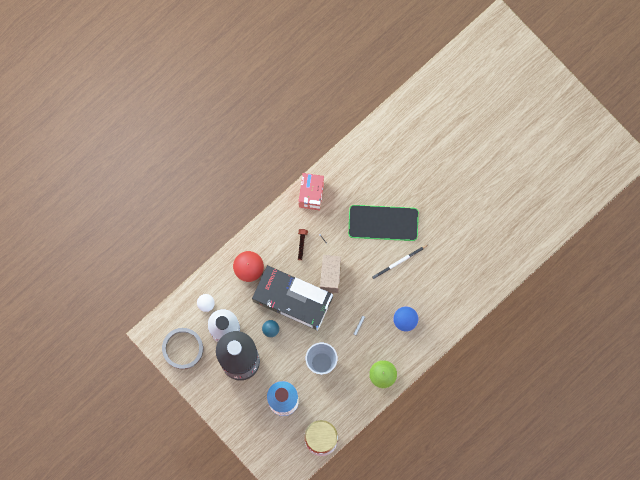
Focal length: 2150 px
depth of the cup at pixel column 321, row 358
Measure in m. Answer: 4.87 metres
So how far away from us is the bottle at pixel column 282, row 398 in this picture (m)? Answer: 4.68 metres
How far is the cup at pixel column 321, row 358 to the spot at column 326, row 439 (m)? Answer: 0.22 metres
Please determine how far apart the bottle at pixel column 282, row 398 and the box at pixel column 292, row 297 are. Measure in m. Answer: 0.27 metres
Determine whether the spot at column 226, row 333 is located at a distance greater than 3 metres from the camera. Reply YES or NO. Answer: YES
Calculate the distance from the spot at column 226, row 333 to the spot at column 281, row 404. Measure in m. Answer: 0.20 metres
